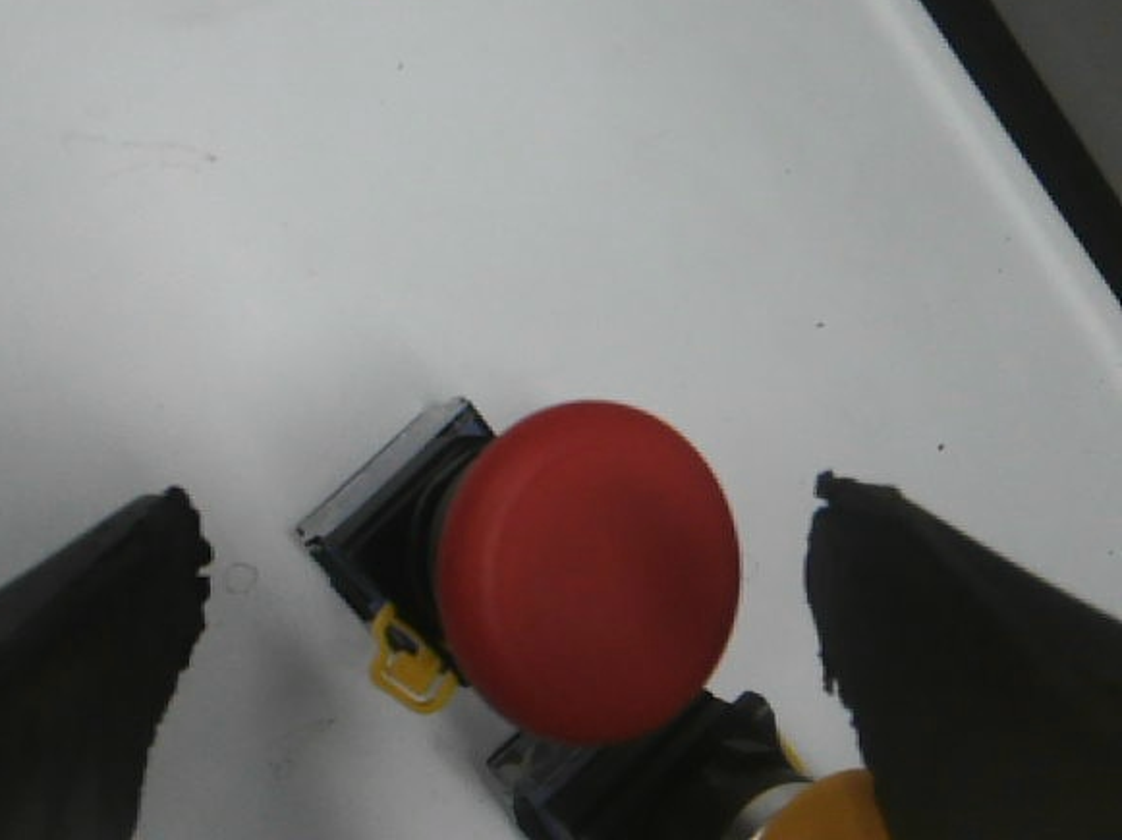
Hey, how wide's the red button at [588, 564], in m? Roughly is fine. Around 0.04 meters.
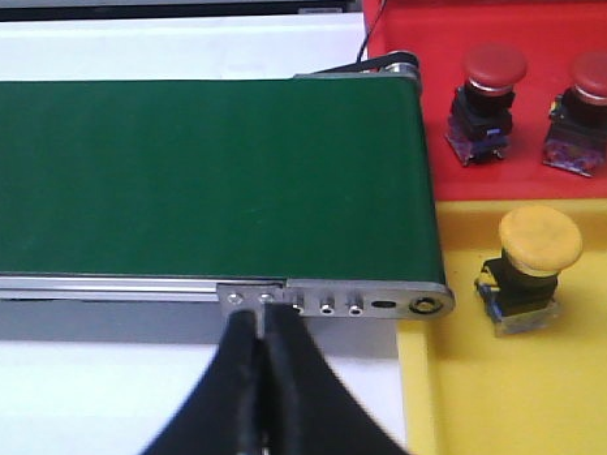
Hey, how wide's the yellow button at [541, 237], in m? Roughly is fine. Around 0.04 meters.
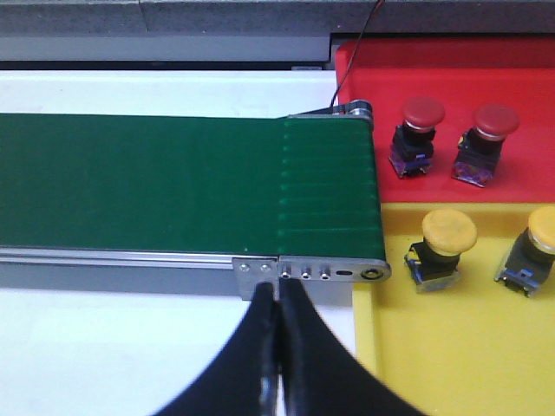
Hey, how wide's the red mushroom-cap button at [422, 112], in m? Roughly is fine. Around 0.04 meters.
